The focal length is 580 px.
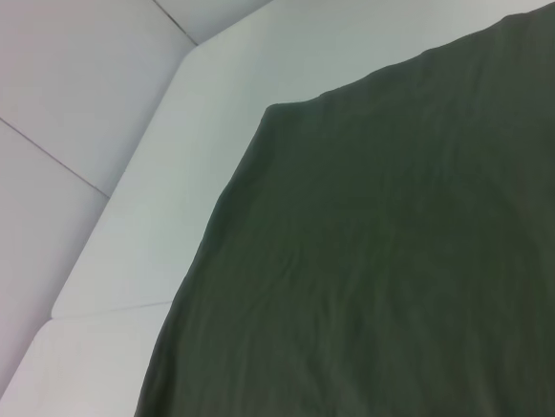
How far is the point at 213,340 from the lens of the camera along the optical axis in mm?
560

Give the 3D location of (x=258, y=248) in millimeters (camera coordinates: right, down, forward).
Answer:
(-20, 41, 601)

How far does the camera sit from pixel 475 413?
0.347 meters

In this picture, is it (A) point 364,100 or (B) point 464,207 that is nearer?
(B) point 464,207

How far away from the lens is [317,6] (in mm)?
886

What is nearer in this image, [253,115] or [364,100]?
[364,100]

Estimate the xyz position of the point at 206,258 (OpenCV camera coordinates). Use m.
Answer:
(-0.080, 0.057, 0.654)

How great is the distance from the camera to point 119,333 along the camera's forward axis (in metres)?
0.692

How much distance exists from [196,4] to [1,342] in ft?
2.211

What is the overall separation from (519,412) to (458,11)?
0.438m

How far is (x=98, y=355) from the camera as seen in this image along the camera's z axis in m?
0.694

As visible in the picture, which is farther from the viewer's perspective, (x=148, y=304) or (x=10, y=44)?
(x=10, y=44)

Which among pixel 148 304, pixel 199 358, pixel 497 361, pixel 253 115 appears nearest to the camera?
pixel 497 361

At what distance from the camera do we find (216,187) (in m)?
0.751

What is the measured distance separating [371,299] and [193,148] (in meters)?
0.494

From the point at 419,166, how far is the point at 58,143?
2.145 feet

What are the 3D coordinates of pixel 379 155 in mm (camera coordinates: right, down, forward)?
(99, -51, 559)

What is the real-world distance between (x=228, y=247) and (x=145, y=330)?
13.4cm

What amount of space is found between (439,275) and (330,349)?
103 mm

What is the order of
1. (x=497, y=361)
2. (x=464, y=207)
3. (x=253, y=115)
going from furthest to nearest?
1. (x=253, y=115)
2. (x=464, y=207)
3. (x=497, y=361)

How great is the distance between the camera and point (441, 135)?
0.516 m

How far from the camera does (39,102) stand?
932 mm

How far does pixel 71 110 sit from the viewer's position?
97.2 centimetres
